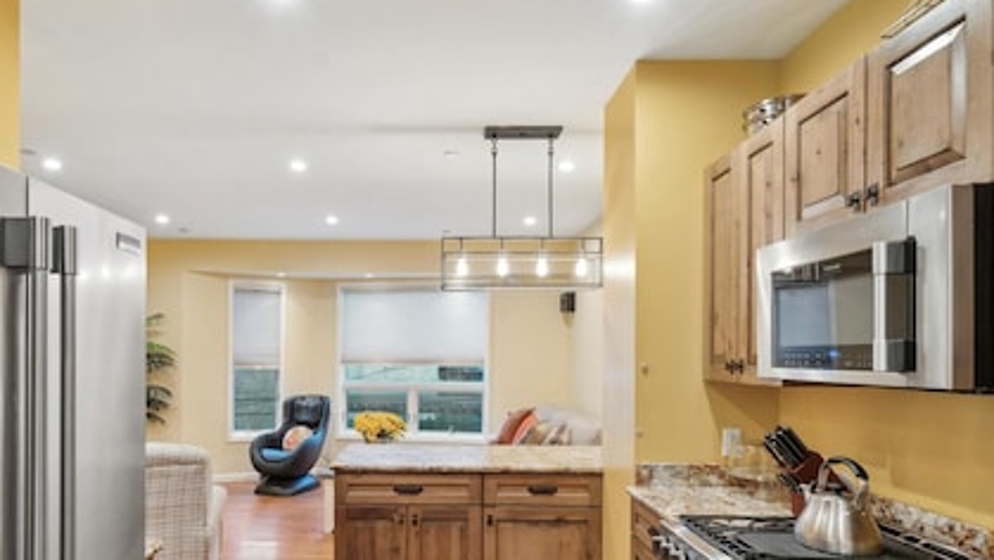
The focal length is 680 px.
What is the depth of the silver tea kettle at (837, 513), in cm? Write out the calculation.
Edge pixels: (837, 457), (837, 555)
Actual size ~ 28.3 cm
Size in the image = 555 - 457 = 98 px
Depth = focal length * actual size / size in the image = 680 * 28.3 / 98 = 196.4 cm
